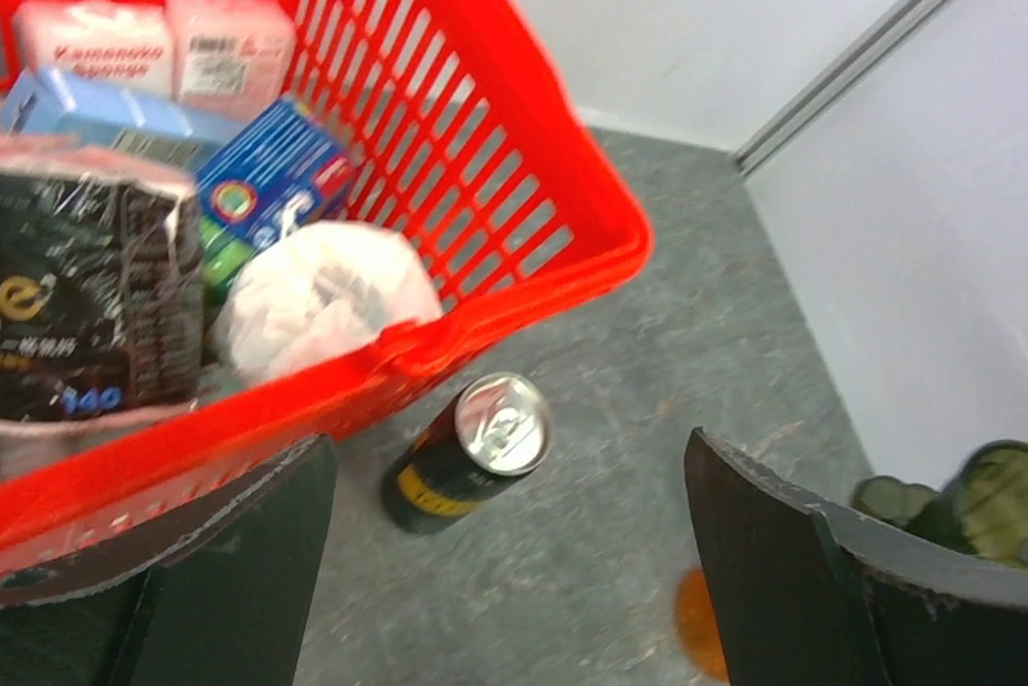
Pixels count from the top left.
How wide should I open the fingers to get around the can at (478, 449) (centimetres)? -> 5.3 centimetres
